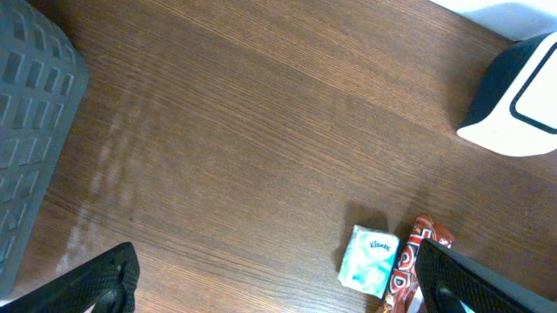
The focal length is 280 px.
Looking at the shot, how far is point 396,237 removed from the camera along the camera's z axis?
1.100 feet

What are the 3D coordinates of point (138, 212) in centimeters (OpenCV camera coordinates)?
(-17.2, 6.7, 34.2)

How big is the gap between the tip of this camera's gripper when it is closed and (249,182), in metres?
0.258

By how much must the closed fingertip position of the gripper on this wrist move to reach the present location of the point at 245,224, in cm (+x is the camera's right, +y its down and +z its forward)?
(-4.1, 5.0, 25.7)

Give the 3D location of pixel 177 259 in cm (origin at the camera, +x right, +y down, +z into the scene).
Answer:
(-12.7, 12.6, 34.8)

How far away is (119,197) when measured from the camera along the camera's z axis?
1.115 feet

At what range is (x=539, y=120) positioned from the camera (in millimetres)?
300

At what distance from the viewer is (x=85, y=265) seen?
7.6 centimetres

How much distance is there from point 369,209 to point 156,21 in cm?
35.0

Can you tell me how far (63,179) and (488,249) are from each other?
550 mm

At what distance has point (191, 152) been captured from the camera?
344 millimetres

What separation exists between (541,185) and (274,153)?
363 mm

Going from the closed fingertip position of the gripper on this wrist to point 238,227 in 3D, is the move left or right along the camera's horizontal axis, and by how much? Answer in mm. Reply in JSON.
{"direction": "left", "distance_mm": 50}

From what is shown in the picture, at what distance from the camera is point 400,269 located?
338 mm

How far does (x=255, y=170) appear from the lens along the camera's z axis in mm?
350

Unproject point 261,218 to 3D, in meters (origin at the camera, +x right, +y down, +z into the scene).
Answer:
(-0.023, 0.077, 0.353)

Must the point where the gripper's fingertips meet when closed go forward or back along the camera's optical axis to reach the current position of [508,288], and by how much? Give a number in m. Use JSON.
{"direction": "back", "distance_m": 0.031}

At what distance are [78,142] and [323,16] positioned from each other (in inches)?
13.10

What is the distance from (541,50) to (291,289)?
376mm

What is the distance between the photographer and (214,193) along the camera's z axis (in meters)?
0.348

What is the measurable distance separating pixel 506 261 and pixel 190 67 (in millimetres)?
485

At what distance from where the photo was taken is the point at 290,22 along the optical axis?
34.5 centimetres
